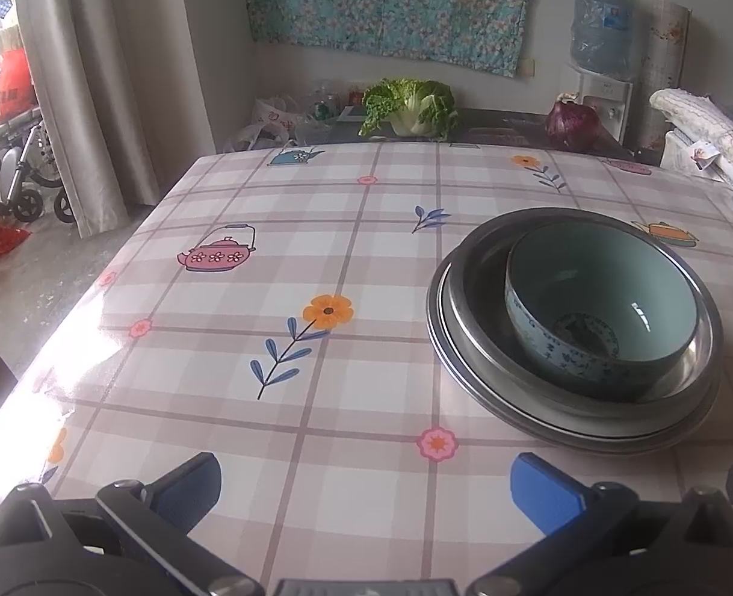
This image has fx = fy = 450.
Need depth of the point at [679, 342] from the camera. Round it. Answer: Roughly 19 cm.
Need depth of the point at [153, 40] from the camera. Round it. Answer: Roughly 134 cm.
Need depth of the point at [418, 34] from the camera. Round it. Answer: Roughly 178 cm.
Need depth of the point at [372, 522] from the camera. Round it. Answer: Roughly 20 cm.
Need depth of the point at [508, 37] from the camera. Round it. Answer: Roughly 172 cm.
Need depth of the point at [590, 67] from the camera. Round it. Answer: Roughly 157 cm.
